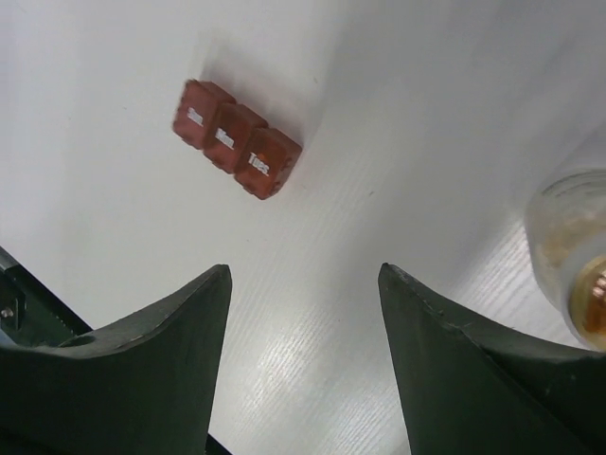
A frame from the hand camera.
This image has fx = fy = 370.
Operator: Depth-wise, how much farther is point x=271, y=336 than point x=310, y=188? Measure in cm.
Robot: about 5.7 centimetres
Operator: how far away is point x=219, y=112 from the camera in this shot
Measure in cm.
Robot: about 23.0 centimetres
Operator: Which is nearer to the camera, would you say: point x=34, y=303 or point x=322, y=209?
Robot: point x=322, y=209
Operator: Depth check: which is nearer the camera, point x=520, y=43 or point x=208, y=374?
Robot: point x=208, y=374
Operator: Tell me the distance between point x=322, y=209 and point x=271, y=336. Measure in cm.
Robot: about 12.1 centimetres
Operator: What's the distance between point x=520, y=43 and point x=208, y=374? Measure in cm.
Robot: about 19.2 centimetres
